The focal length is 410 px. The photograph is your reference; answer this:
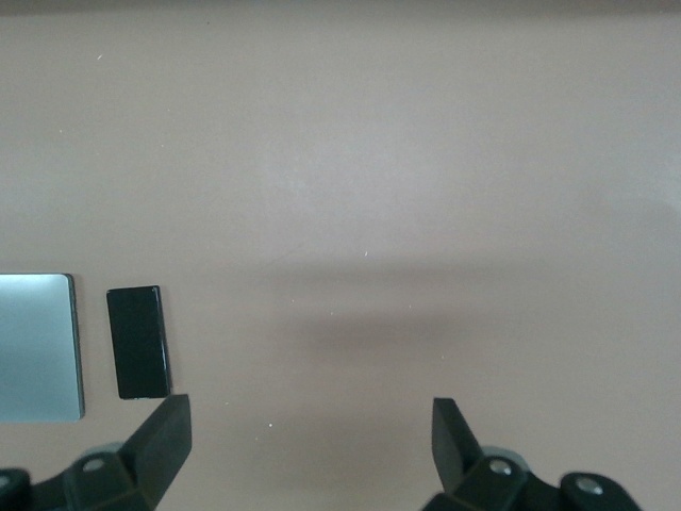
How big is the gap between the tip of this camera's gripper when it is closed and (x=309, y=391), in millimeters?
429

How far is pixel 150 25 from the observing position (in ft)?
1.747

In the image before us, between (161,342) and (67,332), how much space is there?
0.430ft

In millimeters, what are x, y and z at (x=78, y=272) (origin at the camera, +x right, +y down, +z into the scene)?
(-367, 21, 565)

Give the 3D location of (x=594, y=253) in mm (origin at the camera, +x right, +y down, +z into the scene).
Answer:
(334, -4, 544)

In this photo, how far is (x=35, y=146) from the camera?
0.551m

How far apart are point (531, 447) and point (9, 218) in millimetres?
790

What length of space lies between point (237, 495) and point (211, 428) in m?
0.107

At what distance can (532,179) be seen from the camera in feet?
1.763

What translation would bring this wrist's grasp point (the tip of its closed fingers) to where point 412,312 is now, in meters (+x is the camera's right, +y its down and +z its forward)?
(0.104, 0.015, 0.394)

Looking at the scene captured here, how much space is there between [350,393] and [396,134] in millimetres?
355

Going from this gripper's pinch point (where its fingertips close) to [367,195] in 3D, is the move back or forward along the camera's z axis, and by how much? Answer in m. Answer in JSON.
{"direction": "forward", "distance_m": 0.381}

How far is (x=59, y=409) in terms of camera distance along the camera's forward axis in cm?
57.6

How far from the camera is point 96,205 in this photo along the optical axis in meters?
0.556

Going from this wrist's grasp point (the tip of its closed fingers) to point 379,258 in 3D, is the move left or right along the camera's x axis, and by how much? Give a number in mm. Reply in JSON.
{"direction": "right", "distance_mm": 59}

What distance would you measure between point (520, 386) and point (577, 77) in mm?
415

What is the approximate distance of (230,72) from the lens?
53.5 cm

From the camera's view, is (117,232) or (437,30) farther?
(117,232)

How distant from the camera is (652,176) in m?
0.533

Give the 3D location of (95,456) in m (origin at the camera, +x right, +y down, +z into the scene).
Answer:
(-0.067, 0.054, 0.110)

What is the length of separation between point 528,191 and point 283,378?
0.415 metres

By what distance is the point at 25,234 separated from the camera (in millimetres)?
563

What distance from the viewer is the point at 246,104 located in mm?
539

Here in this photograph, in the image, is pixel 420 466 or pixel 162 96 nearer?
pixel 162 96
